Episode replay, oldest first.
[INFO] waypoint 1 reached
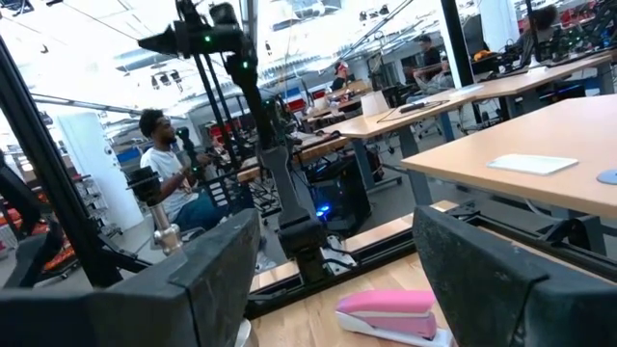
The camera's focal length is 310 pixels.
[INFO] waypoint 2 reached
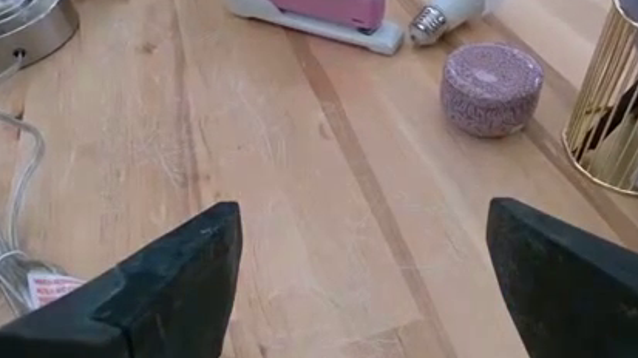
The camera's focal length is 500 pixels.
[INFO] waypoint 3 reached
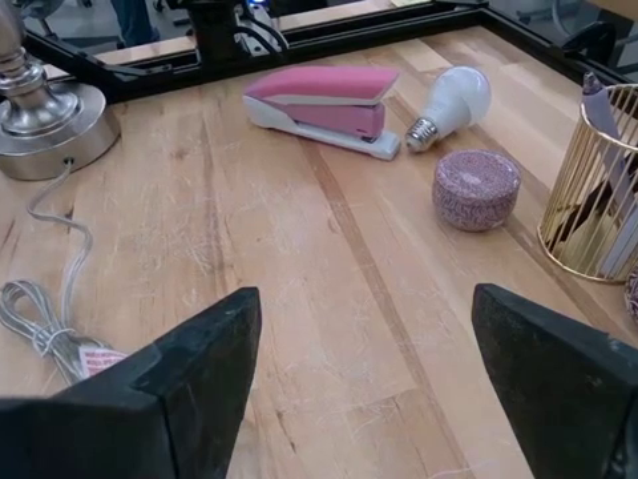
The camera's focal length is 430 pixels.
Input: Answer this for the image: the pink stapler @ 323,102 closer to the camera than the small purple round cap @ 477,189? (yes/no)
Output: no
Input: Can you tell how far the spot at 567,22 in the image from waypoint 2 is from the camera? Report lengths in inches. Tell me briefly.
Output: Roughly 15.8 inches from the viewpoint.
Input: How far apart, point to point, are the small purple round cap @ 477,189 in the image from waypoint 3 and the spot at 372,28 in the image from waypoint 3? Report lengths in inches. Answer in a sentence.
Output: That's roughly 14.9 inches.
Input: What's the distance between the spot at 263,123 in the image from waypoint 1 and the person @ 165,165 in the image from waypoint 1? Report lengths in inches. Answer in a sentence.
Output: It's about 69.0 inches.
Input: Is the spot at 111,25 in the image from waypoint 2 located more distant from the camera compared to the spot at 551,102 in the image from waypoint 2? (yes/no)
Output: yes
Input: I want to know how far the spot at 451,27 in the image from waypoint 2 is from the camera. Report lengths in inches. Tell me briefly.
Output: Approximately 15.2 inches.
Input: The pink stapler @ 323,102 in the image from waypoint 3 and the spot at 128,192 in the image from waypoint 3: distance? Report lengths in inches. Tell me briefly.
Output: 7.8 inches
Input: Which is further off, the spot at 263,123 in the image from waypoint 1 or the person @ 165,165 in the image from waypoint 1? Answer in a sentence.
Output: The farther one is the person @ 165,165 in the image from waypoint 1.
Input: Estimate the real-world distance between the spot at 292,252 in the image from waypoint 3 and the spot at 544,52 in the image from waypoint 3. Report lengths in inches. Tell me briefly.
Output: 15.8 inches or so.
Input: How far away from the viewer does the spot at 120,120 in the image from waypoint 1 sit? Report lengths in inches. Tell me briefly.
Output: 190.8 inches.
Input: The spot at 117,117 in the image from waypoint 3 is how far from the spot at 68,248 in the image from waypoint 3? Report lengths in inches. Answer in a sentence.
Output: They're about 8.5 inches apart.
